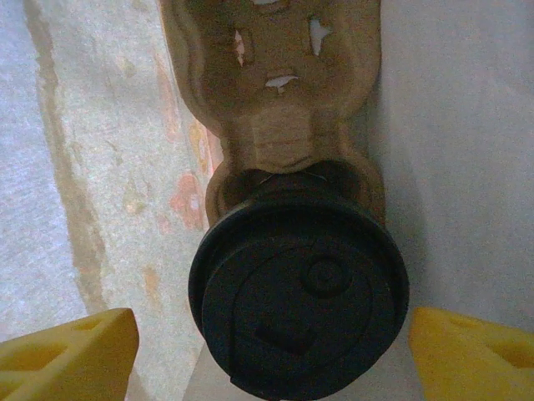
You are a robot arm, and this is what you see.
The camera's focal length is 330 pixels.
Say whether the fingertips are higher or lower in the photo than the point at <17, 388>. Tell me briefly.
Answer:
In the photo, the fingertips appear higher than the point at <17, 388>.
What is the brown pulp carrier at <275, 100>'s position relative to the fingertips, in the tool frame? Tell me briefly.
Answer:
Roughly 2 mm to the right, 43 mm up and 122 mm forward.
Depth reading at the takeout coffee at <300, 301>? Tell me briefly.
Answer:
Somewhere near 118 mm.
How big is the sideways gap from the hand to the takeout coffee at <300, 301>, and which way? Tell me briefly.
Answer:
It comes to 10 mm to the right.
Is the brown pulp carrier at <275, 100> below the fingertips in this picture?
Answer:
No.
